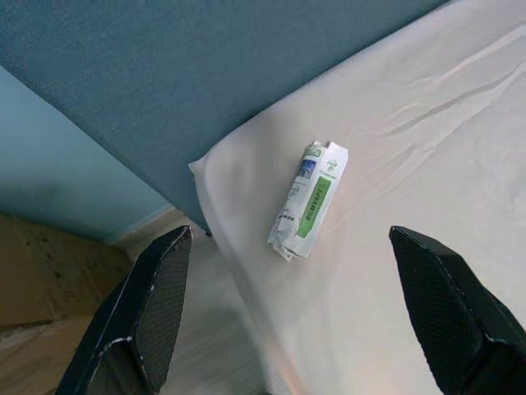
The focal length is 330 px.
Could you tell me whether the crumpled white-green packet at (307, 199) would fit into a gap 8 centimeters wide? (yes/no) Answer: yes
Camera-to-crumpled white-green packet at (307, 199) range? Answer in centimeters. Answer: 35.1 centimeters
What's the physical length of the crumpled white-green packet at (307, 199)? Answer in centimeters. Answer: 14.1 centimeters
